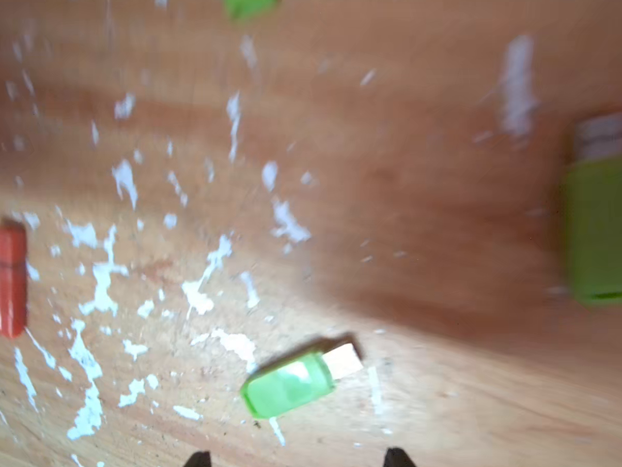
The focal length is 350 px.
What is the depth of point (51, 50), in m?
0.160
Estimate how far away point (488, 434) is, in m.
0.142
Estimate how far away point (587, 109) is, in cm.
11.5
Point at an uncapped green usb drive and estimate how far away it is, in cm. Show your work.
Position in the image: (290, 385)
Endpoints: (246, 403), (357, 356)
Apparent size = √((357 - 246)² + (403 - 356)²) = 121 px
Actual size ≈ 5.5 cm
Distance from the camera = focal length × actual size / apparent size = 350 × 5.5 / 121 = 15.9 cm
